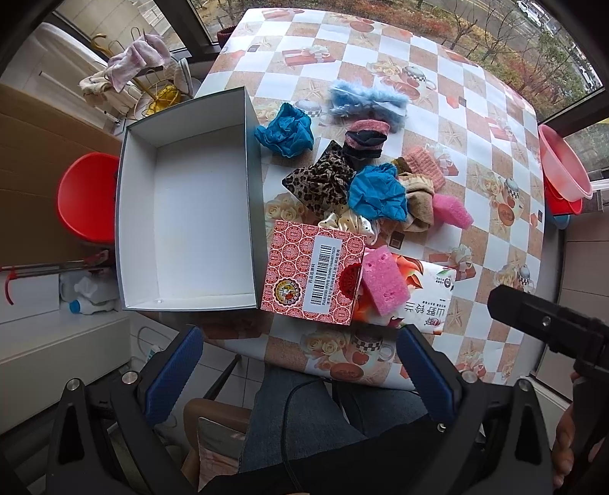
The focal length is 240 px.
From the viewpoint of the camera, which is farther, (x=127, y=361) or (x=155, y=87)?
(x=127, y=361)

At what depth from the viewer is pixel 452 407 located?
53mm

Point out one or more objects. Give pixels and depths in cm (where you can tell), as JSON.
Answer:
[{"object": "pink sponge block", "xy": [383, 280], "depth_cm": 24.9}, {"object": "red stool", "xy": [85, 196]}, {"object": "empty white box", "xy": [190, 213], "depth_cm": 34.4}, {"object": "red carton", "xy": [314, 276], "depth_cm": 18.8}, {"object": "leopard-print scrunchie", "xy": [320, 179], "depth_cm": 27.8}]

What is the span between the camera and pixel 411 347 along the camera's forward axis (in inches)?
3.61

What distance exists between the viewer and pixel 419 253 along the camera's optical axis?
1.090ft

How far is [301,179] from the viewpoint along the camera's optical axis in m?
0.30

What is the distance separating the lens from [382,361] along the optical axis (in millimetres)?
321

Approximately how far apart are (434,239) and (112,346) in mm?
1315

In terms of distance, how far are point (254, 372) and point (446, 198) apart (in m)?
0.95

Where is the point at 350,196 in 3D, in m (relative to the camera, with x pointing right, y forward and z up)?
(0.054, 0.271, 0.061)

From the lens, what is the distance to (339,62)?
13.50 inches

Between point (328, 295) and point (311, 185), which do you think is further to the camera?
point (311, 185)

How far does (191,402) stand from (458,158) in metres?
0.84

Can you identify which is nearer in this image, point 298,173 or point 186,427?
point 298,173

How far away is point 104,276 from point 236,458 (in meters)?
0.98

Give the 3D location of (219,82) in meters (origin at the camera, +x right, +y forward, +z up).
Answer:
(-0.160, 0.350, 0.320)

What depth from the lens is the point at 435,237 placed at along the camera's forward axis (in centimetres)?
33.2

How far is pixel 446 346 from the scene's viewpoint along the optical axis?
32.4 cm
